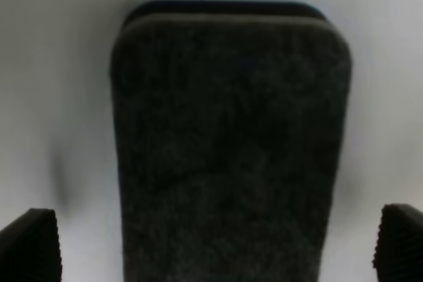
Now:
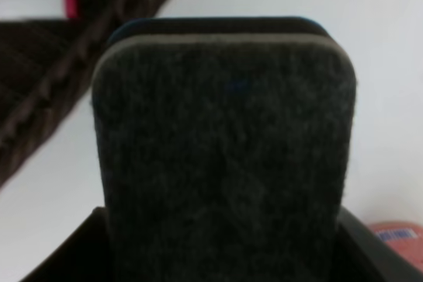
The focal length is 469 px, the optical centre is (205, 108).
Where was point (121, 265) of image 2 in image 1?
moved
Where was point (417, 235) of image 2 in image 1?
moved
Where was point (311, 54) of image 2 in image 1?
on the gripper
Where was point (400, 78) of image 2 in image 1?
out of view
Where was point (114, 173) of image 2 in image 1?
on the gripper
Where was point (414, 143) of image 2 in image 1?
out of view
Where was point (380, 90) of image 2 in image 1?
out of view
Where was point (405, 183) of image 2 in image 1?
out of view
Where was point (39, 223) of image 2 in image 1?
out of view
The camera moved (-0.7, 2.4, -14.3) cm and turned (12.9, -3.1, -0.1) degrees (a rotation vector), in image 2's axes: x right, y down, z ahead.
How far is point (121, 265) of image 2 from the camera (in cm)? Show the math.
Same point in image 1: it moved, so can't triangulate
Estimated depth: about 9.6 cm
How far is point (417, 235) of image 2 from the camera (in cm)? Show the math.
Same point in image 1: it moved, so can't triangulate
Estimated depth: about 11.4 cm
